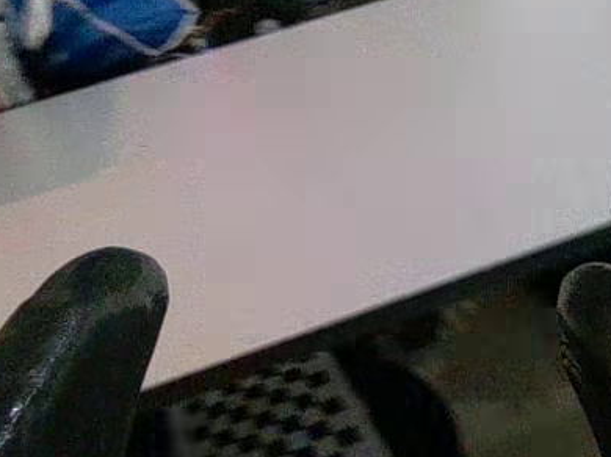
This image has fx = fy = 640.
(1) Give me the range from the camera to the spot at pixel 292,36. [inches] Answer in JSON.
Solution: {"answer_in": 34.6}
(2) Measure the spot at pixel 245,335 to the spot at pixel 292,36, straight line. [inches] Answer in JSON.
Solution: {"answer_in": 25.1}
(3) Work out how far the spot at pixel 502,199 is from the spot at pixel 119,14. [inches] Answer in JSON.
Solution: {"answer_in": 29.9}
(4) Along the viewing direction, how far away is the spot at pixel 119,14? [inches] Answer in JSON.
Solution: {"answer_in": 37.8}
